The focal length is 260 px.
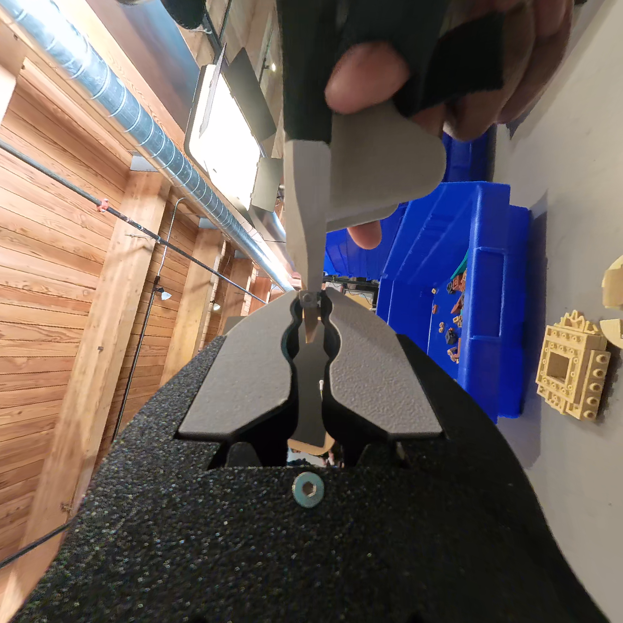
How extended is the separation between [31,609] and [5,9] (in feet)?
7.279

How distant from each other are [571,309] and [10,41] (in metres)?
2.725

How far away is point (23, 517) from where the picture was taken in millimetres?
2208

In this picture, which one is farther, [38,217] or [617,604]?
[38,217]

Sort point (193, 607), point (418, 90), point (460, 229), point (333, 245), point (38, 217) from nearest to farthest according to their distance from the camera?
point (193, 607)
point (418, 90)
point (460, 229)
point (333, 245)
point (38, 217)

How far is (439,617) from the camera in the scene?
3.6 centimetres

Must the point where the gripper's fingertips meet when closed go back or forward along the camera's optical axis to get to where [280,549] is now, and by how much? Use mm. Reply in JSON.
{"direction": "back", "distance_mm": 102}

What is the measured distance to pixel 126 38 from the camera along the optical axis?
177.9cm

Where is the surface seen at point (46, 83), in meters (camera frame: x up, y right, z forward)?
(1.681, -1.954, 1.930)

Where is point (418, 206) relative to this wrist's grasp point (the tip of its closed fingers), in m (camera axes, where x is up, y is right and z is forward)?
(0.103, 0.115, 0.136)

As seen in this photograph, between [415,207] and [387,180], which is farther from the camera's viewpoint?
[415,207]

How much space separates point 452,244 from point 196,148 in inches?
21.57

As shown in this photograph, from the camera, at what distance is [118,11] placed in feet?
5.371

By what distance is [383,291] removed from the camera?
513mm

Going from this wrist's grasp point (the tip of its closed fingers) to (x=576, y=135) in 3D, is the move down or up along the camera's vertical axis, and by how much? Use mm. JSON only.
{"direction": "up", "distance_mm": 123}

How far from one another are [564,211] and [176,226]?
156.24 inches

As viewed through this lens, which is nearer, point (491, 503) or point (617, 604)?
point (491, 503)

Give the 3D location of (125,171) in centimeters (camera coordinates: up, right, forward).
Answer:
(141.3, -188.6, 264.4)

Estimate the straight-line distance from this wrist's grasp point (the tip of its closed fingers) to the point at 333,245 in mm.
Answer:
352

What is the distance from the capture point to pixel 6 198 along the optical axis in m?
1.813

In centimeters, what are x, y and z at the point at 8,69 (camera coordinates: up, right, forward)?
(136.9, -171.2, 147.9)

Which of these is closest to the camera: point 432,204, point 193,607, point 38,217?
point 193,607

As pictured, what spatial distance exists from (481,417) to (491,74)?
10.7 cm

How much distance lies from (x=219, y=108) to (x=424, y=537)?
782 mm

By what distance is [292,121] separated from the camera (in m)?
0.081

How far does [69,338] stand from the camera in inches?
92.82

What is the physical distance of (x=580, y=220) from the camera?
0.592ft
